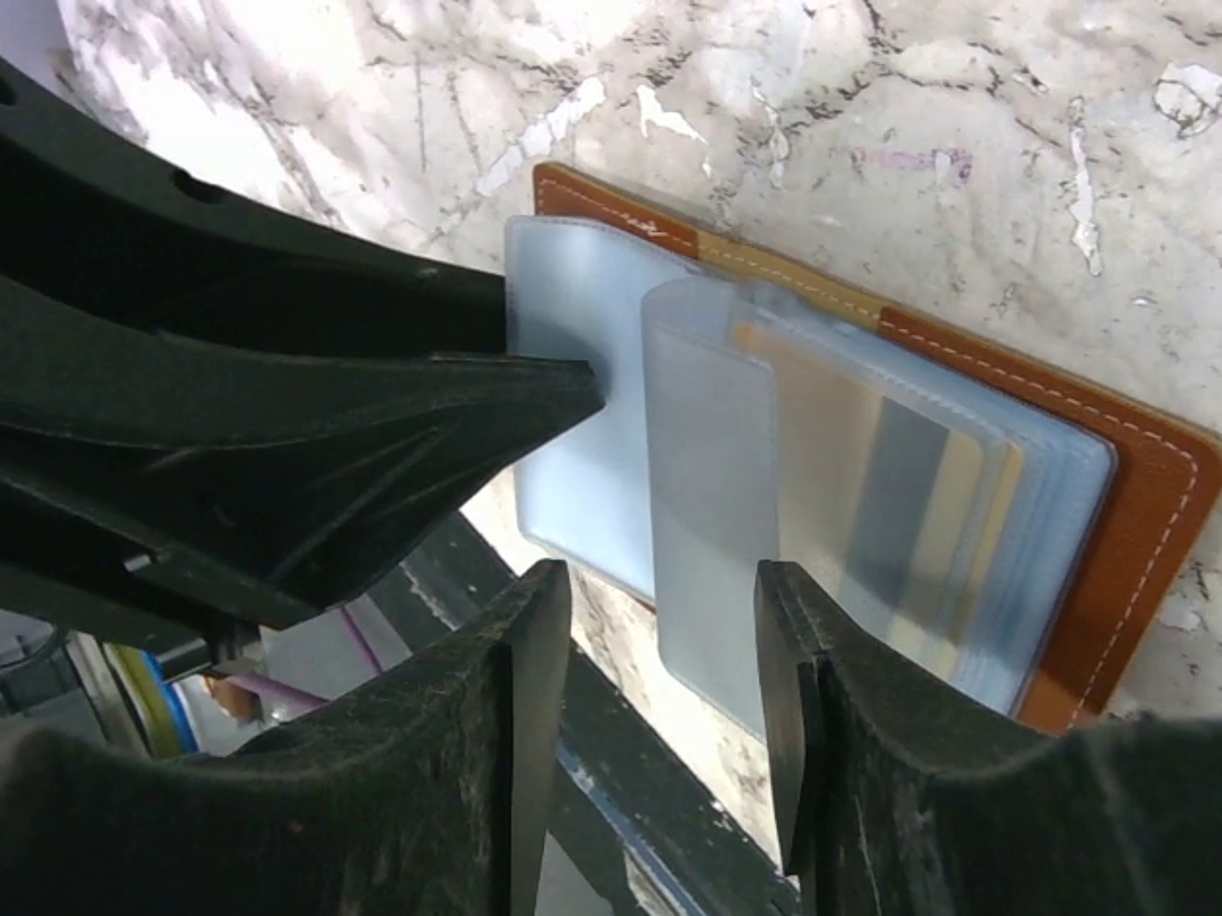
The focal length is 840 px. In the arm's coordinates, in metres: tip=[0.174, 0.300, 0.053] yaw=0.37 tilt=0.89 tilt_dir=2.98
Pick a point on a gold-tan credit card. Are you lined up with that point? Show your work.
Gold-tan credit card: pixel (822, 456)
Spot straight below the gripper: (767, 520)
Gap right in the picture: about 0.011 m
Gap up in the picture: about 0.017 m
Picture right, in the arm's axes = (cos(yaw), sin(yaw)) = (cos(0.37), sin(0.37)) = (0.932, 0.362)
Picture up, in the arm's axes = (-sin(yaw), cos(yaw)) = (-0.362, 0.932)
Move = gap right * picture right + gap up * picture up = 0.011 * (0.932, 0.362) + 0.017 * (-0.362, 0.932) = (0.004, 0.020) m
Target = tip + move = (0.174, 0.300) + (0.004, 0.020) = (0.178, 0.320) m
Length of the move = sqrt(0.004^2 + 0.020^2) = 0.02040 m
Lined up (within 0.02 m)? 0.02040 >= 0.02, so no
